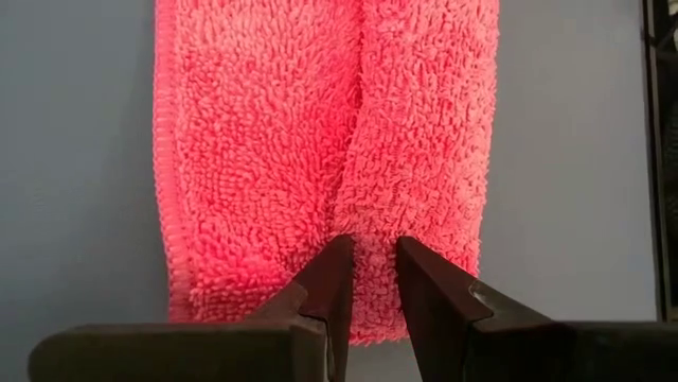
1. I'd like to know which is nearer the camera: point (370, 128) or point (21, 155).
point (21, 155)
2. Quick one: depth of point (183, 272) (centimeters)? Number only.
9.6
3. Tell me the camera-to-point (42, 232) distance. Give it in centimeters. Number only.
8.4
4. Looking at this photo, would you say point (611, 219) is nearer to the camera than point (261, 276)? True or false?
False
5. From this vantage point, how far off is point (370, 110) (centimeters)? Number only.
11.4
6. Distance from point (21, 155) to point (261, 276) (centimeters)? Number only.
6.7
